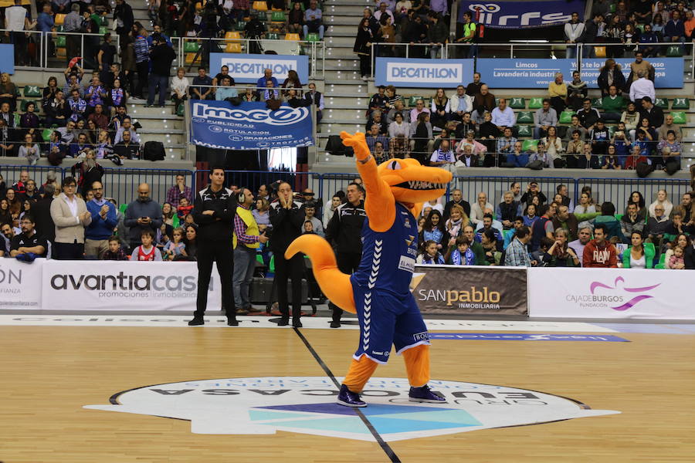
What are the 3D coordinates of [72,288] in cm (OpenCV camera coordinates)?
(-414, 87, 1387)

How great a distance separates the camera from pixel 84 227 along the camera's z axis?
48.6 feet

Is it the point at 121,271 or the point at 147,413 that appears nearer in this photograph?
the point at 147,413

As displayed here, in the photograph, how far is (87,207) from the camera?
15109 millimetres

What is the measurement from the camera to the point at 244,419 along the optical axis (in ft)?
20.0

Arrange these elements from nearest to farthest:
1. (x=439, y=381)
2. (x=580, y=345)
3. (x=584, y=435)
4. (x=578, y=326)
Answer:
1. (x=584, y=435)
2. (x=439, y=381)
3. (x=580, y=345)
4. (x=578, y=326)

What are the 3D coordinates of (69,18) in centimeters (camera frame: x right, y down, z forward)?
(-707, -542, 2336)

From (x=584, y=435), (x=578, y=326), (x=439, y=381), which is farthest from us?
(x=578, y=326)

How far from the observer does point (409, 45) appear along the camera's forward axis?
2386 cm

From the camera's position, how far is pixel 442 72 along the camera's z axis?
23047 millimetres

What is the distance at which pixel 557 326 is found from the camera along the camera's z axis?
13.0 meters

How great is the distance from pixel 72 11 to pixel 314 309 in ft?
45.1

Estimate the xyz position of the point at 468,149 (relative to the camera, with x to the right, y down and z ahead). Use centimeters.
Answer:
(265, -180, 2019)

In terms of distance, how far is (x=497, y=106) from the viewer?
22.2 meters

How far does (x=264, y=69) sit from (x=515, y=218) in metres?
8.83

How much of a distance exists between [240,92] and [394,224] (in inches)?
593

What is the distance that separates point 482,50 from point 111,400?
21.8 meters

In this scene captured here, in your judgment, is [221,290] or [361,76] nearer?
[221,290]

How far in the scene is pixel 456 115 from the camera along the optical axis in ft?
70.2

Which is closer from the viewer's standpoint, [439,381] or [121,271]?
[439,381]

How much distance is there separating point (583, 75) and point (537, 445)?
62.3 ft

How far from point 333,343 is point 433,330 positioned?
204cm

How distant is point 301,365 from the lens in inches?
343
